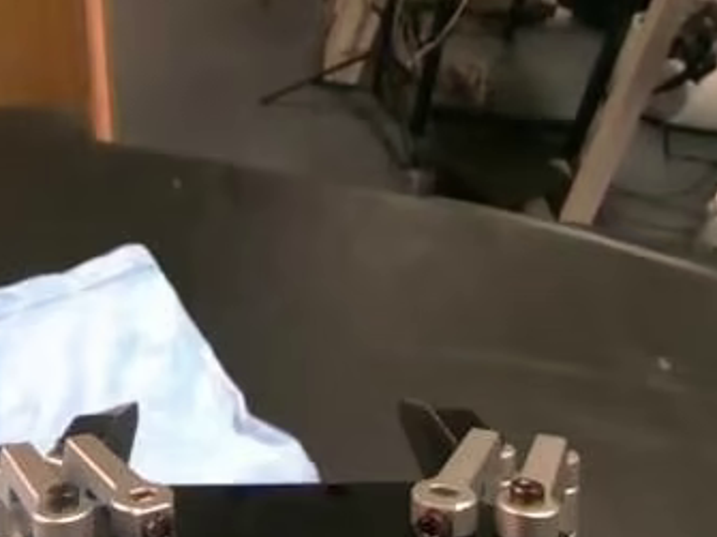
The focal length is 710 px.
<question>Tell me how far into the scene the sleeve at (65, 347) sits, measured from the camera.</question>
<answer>around 0.316 m</answer>
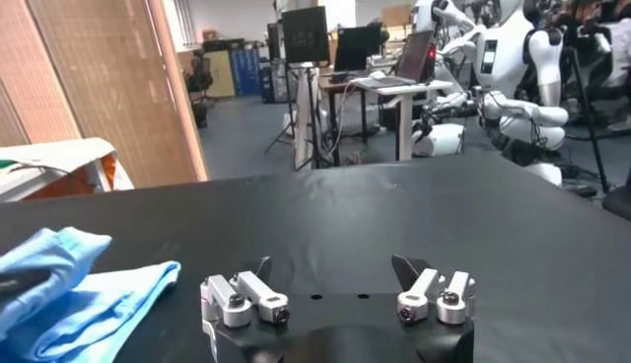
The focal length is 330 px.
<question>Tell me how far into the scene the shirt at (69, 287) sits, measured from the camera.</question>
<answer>around 0.286 m</answer>
